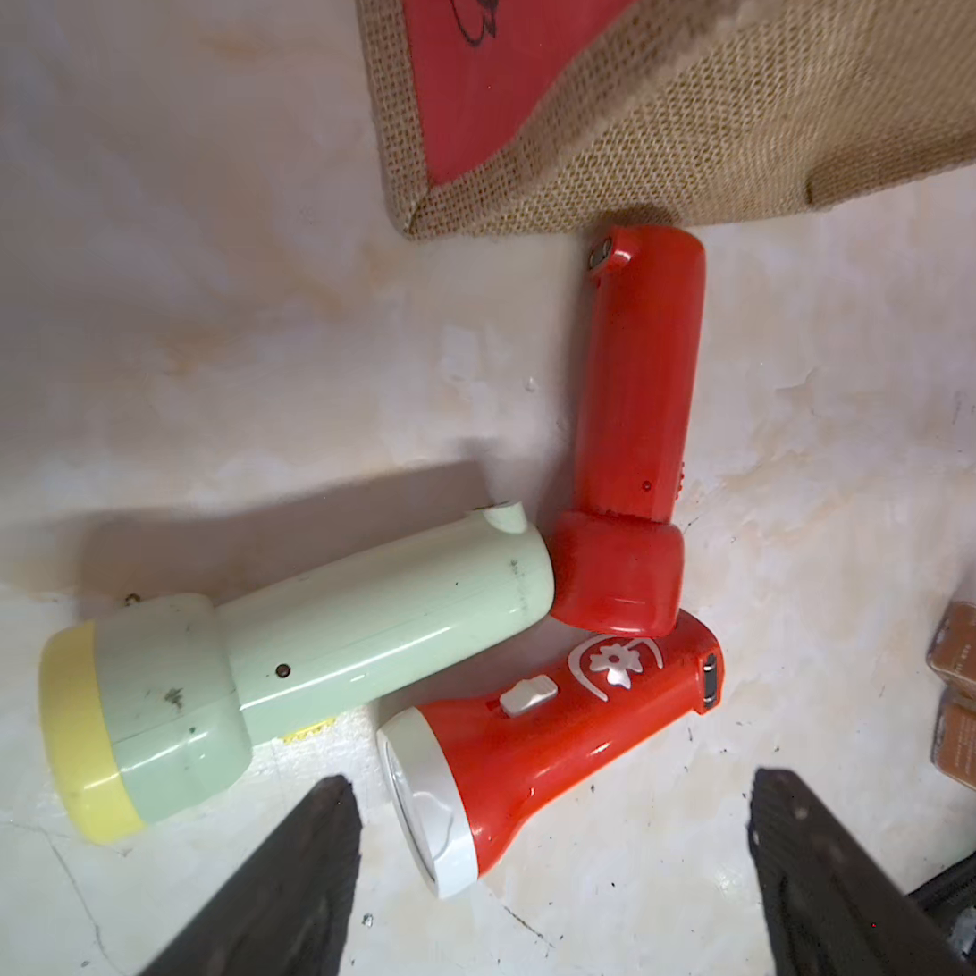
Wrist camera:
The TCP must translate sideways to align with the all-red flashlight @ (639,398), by 0.028 metres right.
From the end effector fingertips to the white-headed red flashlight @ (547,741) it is 0.087 metres.
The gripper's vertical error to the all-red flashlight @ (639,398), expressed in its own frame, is 0.024 metres up.
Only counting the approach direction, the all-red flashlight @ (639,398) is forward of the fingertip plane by 0.116 metres.
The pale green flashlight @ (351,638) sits 0.072 metres from the gripper's fingertips.
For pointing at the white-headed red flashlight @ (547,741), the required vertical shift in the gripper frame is down.
